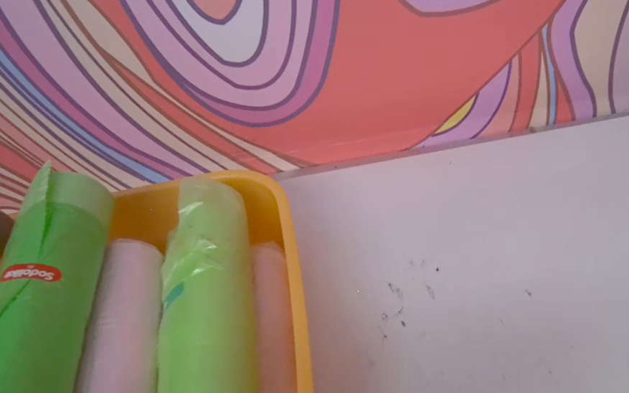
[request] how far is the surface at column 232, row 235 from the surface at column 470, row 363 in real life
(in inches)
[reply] about 6.8 in
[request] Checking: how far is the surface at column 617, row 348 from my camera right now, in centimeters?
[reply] about 28.7 cm
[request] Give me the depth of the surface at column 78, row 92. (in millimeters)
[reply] about 485 mm
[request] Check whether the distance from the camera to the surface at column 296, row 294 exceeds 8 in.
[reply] yes
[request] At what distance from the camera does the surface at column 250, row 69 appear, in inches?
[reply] about 18.7 in
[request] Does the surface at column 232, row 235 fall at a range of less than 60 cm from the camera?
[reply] yes
